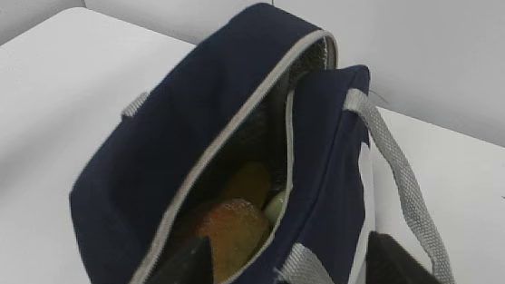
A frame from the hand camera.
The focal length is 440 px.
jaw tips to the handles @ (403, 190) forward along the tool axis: 0.150 m
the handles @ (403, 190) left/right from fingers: 0.076 m right
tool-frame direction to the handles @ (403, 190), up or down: down
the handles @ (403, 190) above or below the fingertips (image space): above
